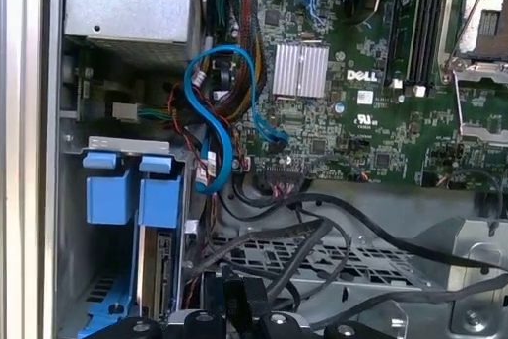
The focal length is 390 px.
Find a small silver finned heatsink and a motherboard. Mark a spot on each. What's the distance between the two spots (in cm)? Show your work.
Small silver finned heatsink: at (301, 63), depth: about 32.4 cm
Motherboard: at (378, 84), depth: about 33.1 cm
Gap in the image plane: about 6.9 cm
Depth gap = 33.1 - 32.4 = 0.7 cm
Straight-line distance = sqrt(gap in the image plane^2 + depth gap^2) = sqrt(6.9^2 + 0.7^2) = 6.9 cm
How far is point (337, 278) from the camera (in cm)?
28.1
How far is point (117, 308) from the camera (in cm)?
25.3
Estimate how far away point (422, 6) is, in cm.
30.8
